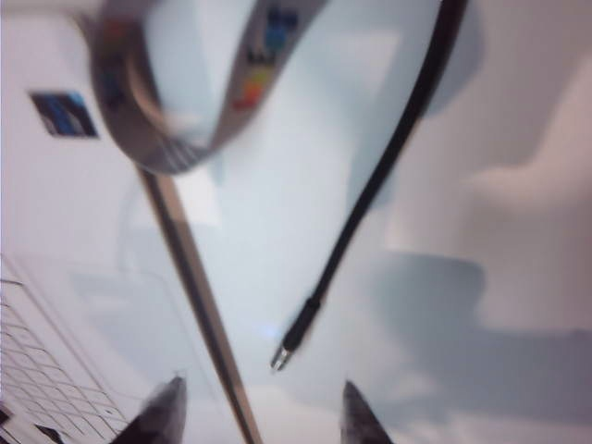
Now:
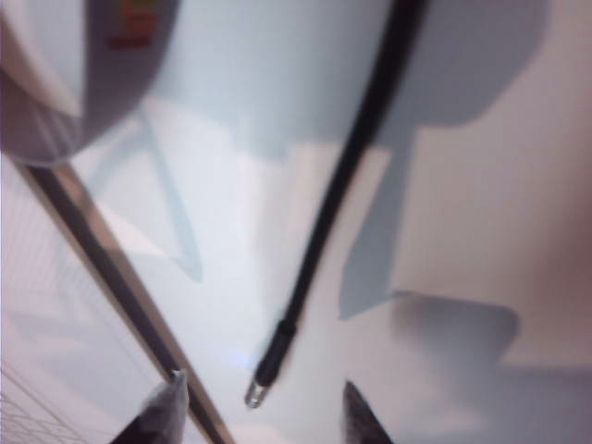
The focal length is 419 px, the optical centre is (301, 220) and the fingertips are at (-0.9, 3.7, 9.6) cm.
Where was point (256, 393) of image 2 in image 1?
[282, 356]
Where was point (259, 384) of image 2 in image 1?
[285, 348]
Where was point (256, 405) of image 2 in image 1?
[280, 368]
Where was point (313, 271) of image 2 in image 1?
[338, 261]
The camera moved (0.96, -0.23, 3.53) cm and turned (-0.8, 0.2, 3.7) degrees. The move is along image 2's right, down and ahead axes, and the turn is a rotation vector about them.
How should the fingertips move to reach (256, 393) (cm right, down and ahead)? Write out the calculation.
Match in image 1: (282, 356)
Lens distortion: small
Without the rotation = (282, 356) rotated by (0.8, -0.2, -3.7) degrees = (289, 351)
Parallax in y = 351 − 393 = -42 px
Pixels from centre = 351 − 220 = 131 px
Depth = (focal length × move down − pixels from centre × move ahead) / parallax = (419 × (-0.23) − 131 × 3.53) / (-42) = (-96.37 − 462.43) / (-42) = -558.8 / (-42) = 13.3 cm
Right of the camera = (x − centre x) × depth / focal length = (256 − 301) × 13.3 / 419 = -1.4 cm
Down from the camera = (y − centre y) × depth / focal length = (393 − 220) × 13.3 / 419 = 5.5 cm
From the fingertips = (right, down, depth) − fingertips = (-1.4, 5.5, 13.3) − (-0.9, 3.7, 9.6) = (-0.5, 1.8, 3.7) cm
If I closed now, would that point be between the fingertips? no
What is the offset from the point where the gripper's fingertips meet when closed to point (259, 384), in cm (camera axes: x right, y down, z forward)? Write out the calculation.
Match in image 1: (285, 348)
Lens distortion: small
Without the rotation = (285, 348) rotated by (0.8, -0.2, -3.7) degrees = (292, 342)
Parallax in y = 342 − 384 = -42 px
Pixels from centre = 342 − 220 = 122 px
Depth = (focal length × move down − pixels from centre × move ahead) / parallax = (419 × (-0.23) − 122 × 3.53) / (-42) = (-96.37 − 430.66) / (-42) = -527.03 / (-42) = 12.5 cm
Right of the camera = (x − centre x) × depth / focal length = (259 − 301) × 12.5 / 419 = -1.3 cm
Down from the camera = (y − centre y) × depth / focal length = (384 − 220) × 12.5 / 419 = 4.9 cm
From the fingertips = (right, down, depth) − fingertips = (-1.3, 4.9, 12.5) − (-0.9, 3.7, 9.6) = (-0.4, 1.2, 2.9) cm
If I closed now, would that point be between the fingertips? no
